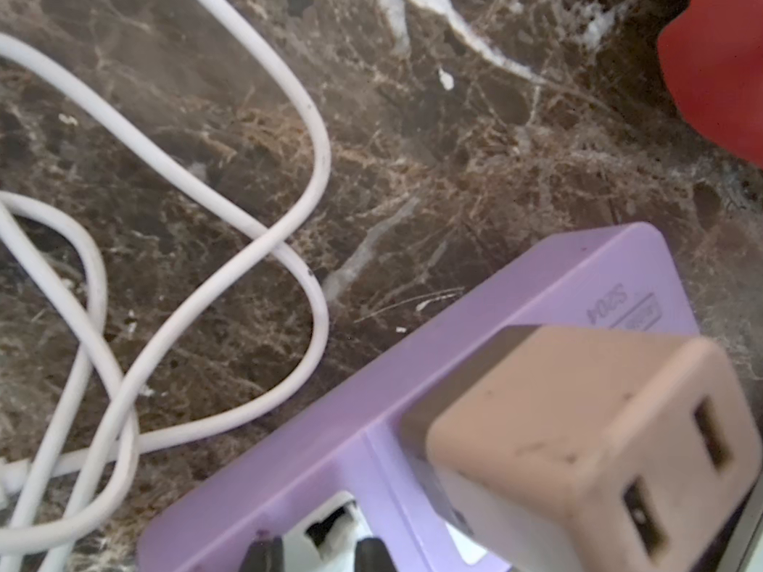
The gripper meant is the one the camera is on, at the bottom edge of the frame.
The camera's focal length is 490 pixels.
the purple power strip offset above or below gripper aim (wrist camera) - 3.3 centimeters up
the purple power strip left/right from fingers - 7.5 centimeters right
approach-axis distance from fingertips to the purple power strip - 5.3 centimeters
